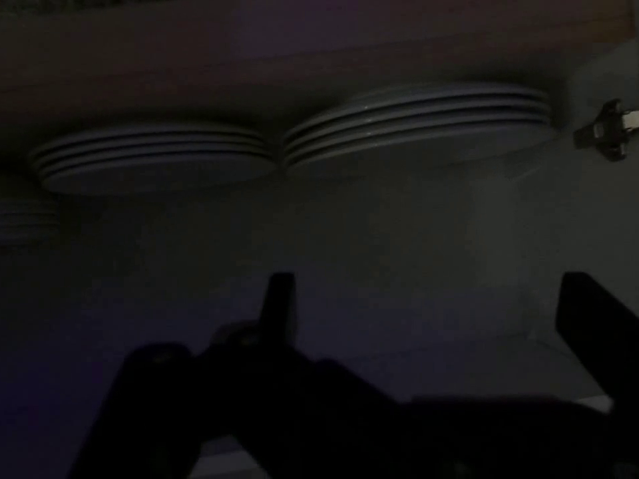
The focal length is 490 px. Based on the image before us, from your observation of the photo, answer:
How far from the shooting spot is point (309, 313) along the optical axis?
61.3cm

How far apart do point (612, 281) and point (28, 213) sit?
0.556 meters

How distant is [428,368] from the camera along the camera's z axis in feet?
1.827

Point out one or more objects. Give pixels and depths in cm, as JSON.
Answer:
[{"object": "metal hinge", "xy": [616, 129], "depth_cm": 36.4}]

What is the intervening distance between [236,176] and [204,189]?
106mm

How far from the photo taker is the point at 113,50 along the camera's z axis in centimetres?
34.6

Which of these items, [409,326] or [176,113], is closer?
[176,113]

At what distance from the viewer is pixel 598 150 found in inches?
16.42

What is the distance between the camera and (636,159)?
38.6 centimetres

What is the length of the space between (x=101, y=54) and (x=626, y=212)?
1.425 ft

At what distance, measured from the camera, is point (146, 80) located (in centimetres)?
35.1

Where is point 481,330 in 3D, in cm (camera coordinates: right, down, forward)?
(21.0, 11.9, 62.4)

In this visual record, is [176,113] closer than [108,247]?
Yes

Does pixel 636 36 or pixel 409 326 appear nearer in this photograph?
pixel 636 36

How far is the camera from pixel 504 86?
387 mm

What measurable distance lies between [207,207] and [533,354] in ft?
1.380

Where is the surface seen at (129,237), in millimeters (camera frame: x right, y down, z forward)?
(-228, -3, 596)

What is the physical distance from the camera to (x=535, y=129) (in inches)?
16.32
